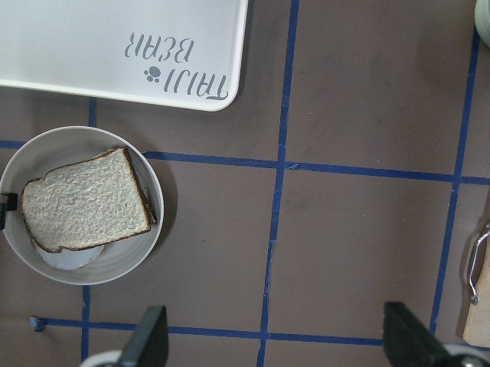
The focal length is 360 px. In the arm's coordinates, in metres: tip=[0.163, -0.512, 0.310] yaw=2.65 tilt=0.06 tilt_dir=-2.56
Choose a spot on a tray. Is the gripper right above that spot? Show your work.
Tray: at (167, 53)
Spot straight below the gripper: (250, 212)
Gap right in the image: about -0.100 m
Gap up in the image: about 0.205 m
Image right, in the arm's axes = (cos(yaw), sin(yaw)) = (cos(2.65), sin(2.65)) = (-0.882, 0.472)
Image up, in the arm's axes = (-sin(yaw), cos(yaw)) = (-0.472, -0.882)
Move = gap right * image right + gap up * image up = -0.100 * (-0.882, 0.472) + 0.205 * (-0.472, -0.882) = (-0.009, -0.228) m
New position = tip + move = (0.163, -0.512) + (-0.009, -0.228) = (0.154, -0.740) m
Distance to move = sqrt((-0.009)^2 + (-0.228)^2) = 0.228 m
Lined up (within 0.02 m)? 0.228 >= 0.02, so no
